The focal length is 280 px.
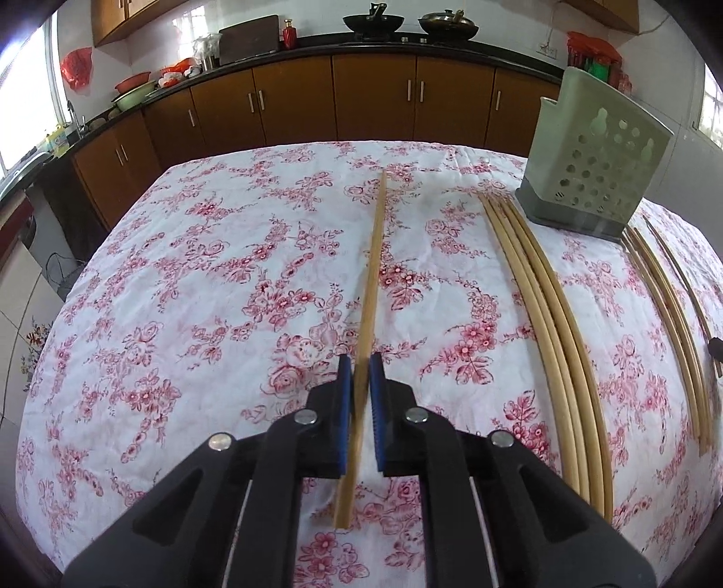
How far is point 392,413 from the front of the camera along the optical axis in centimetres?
7.9

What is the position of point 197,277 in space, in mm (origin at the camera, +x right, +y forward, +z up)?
(-114, 172, 13)

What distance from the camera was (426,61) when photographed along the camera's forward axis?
34.80 inches

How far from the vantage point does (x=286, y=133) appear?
47.28 inches

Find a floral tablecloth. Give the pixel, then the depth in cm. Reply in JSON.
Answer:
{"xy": [204, 272], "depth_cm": 17.5}

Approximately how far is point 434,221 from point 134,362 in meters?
0.235

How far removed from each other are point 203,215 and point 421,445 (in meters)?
0.253

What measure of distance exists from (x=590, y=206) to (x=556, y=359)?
16.3 centimetres

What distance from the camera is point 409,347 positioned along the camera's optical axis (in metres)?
0.137

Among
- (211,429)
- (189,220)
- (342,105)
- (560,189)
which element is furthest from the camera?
(342,105)

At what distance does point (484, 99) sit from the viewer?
98.5 centimetres

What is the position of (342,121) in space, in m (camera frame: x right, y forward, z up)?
(-0.083, 1.157, 0.841)

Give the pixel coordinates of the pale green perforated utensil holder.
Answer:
(597, 158)

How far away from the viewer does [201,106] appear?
1.031 meters

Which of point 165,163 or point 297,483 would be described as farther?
point 165,163

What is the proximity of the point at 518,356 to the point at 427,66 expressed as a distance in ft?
4.365

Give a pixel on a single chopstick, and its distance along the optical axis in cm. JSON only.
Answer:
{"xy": [375, 253], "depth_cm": 17.8}

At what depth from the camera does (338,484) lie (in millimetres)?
96

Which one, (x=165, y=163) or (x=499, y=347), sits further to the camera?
(x=165, y=163)

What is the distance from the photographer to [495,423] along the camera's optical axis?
4.31 inches
